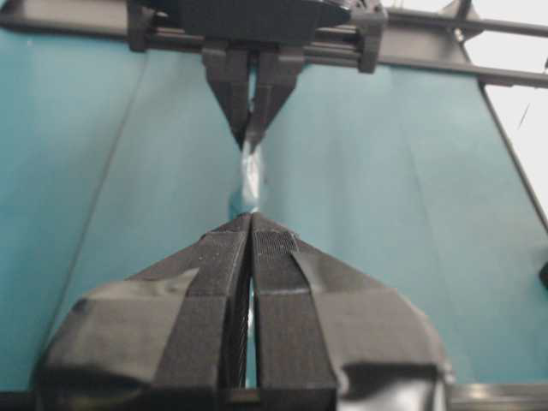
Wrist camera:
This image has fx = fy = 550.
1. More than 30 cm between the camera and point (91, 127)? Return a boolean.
true
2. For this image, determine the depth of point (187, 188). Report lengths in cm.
54.7 cm
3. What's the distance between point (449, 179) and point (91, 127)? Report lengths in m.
0.404 m
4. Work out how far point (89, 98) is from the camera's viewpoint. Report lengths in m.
0.648 m
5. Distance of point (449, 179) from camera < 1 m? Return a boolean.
true
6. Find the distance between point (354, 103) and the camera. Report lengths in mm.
702 mm
